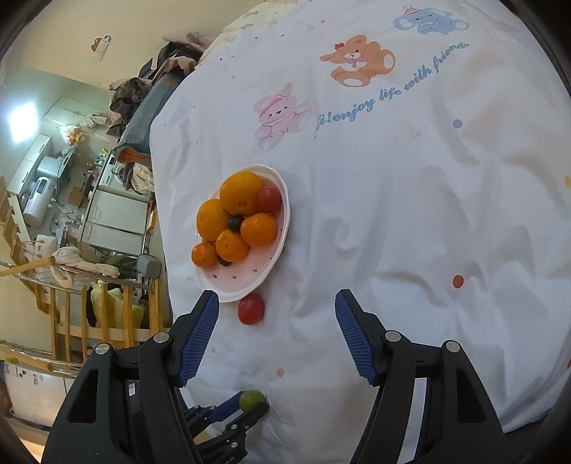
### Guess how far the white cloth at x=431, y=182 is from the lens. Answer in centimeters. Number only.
14.9

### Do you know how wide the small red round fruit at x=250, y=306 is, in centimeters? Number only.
3.2

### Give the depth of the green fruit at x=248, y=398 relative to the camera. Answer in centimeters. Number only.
19.7

